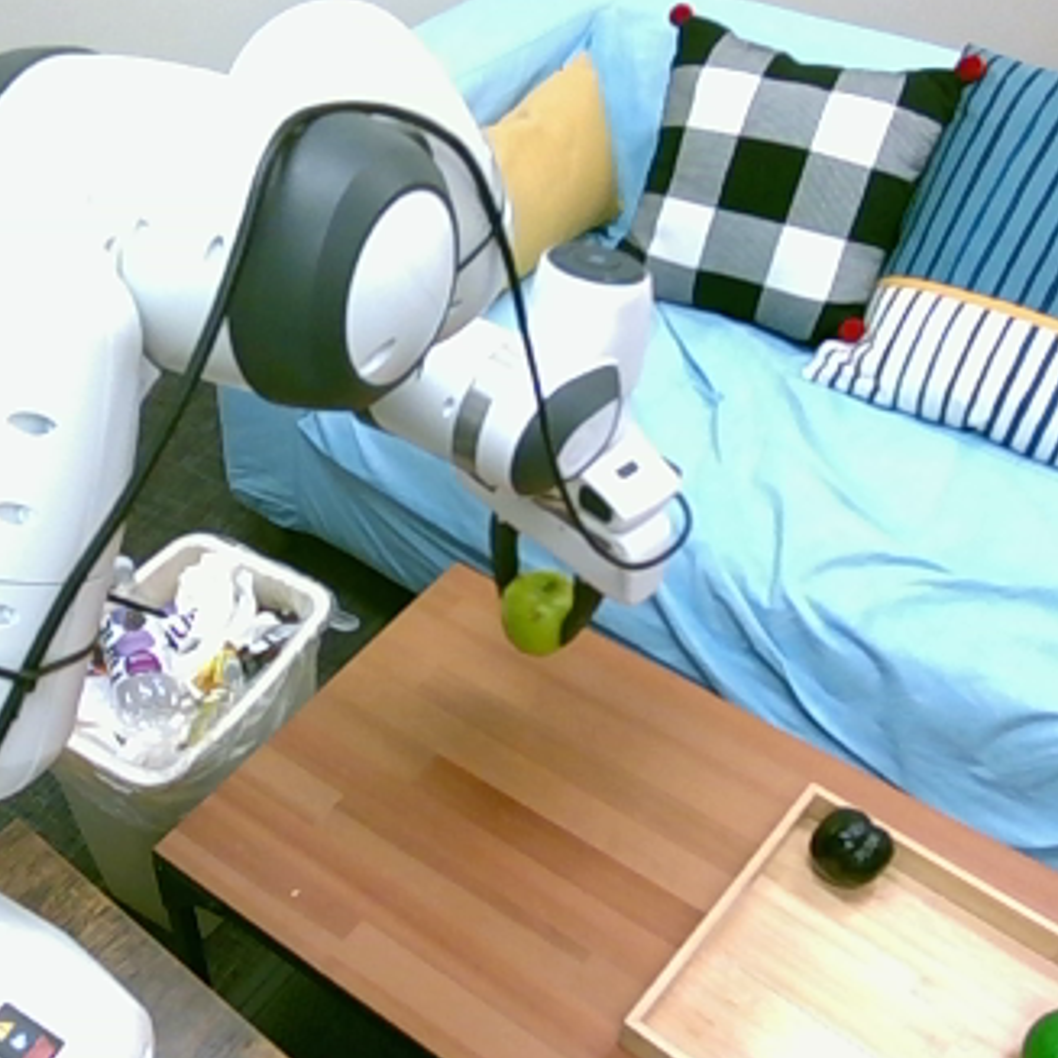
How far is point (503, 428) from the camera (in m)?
0.82
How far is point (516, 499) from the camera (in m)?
1.03
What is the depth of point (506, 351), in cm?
83.2
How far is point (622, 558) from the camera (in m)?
0.95
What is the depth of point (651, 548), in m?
0.95
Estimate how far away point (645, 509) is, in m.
0.93
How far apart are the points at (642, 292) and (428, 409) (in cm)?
16.1
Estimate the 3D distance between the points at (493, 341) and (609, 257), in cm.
9.8
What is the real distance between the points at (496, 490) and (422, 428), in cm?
20.0
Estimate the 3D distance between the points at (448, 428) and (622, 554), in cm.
18.5
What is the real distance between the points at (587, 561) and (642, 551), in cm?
5.8
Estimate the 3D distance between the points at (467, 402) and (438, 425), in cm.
2.7
